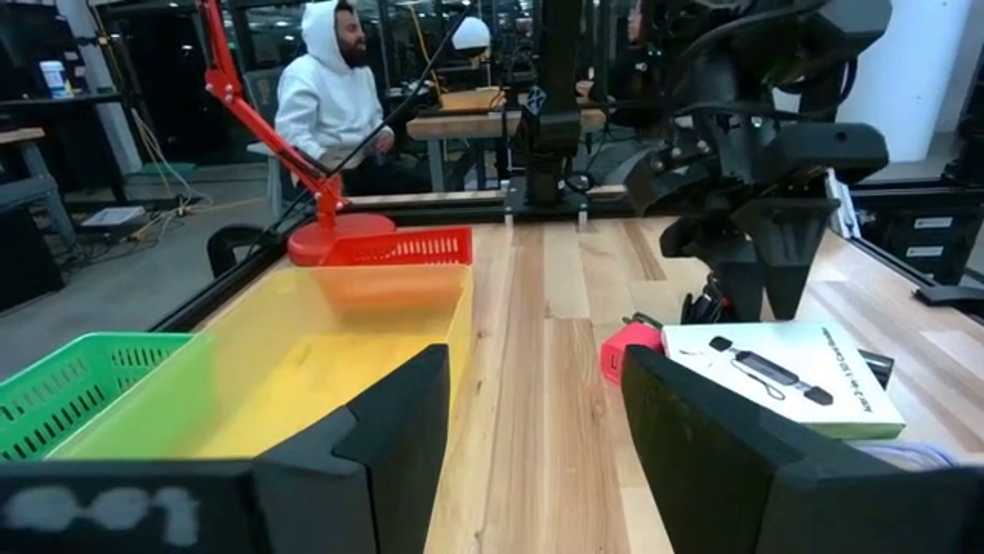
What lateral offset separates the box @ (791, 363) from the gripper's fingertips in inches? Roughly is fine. 7 inches to the right, roughly.
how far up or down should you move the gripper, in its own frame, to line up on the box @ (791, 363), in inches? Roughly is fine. Go 4 inches down.
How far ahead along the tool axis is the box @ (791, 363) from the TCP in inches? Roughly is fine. The box @ (791, 363) is 7 inches ahead.
